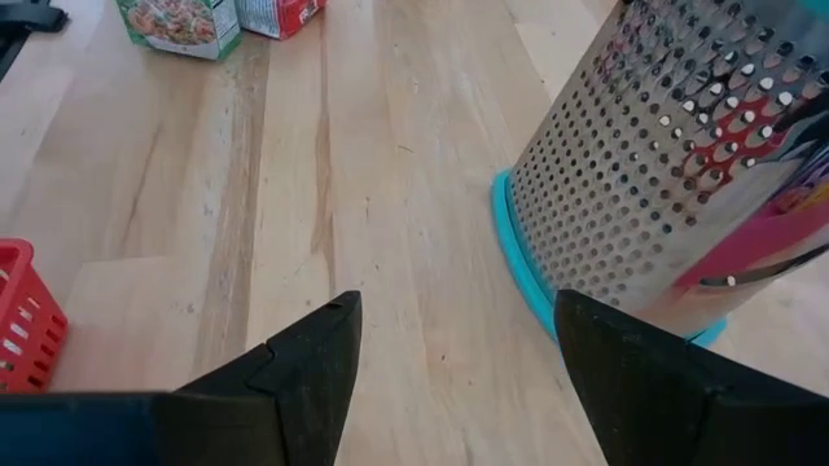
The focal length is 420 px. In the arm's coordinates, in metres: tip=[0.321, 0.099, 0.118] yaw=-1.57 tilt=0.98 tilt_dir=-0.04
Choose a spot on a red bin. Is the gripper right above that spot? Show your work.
Red bin: at (33, 319)
Spot straight below the gripper: (421, 413)
Error right in the image ≈ -0.172 m
Error up in the image ≈ 0.026 m
Image right, in the arm's axes = (cos(yaw), sin(yaw)) = (cos(-1.57), sin(-1.57)) = (0.001, -1.000)
Image up, in the arm's axes = (-sin(yaw), cos(yaw)) = (1.000, 0.001)
Move = error right × image right + error up × image up = -0.172 × (0.001, -1.000) + 0.026 × (1.000, 0.001) = (0.026, 0.172) m
Target = tip + move = (0.321, 0.099) + (0.026, 0.172) = (0.347, 0.271) m
Distance to move = √(0.026² + 0.172²) = 0.174 m
Lined up (within 0.02 m)? 0.174 ≥ 0.02, so no
